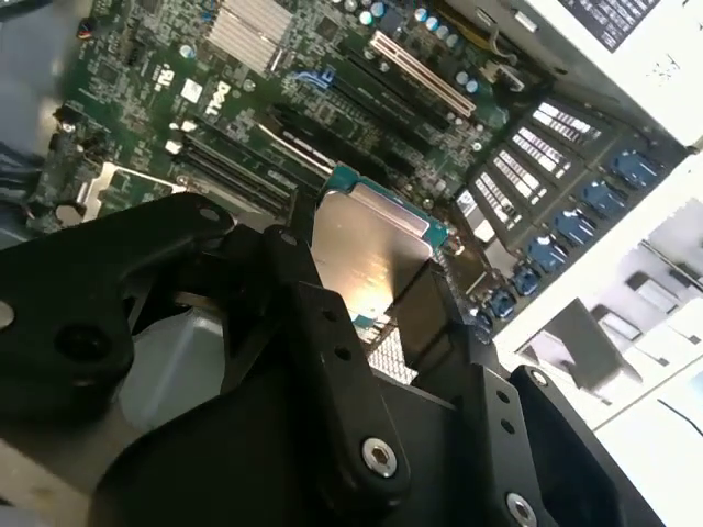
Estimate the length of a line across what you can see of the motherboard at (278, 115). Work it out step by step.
Physical size ≈ 33.7 cm
Edges: (55, 115), (517, 115)
Apparent size = 517 - 55 = 462 px
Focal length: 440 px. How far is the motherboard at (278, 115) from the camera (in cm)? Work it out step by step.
Distance from the camera = focal length × physical size / apparent size = 440 × 33.7 / 462 = 32.1 cm
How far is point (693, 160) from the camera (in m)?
0.186
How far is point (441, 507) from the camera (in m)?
0.067
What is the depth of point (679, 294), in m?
0.430
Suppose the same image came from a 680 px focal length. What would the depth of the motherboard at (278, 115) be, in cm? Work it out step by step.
Distance from the camera = focal length × physical size / apparent size = 680 × 33.7 / 462 = 49.6 cm
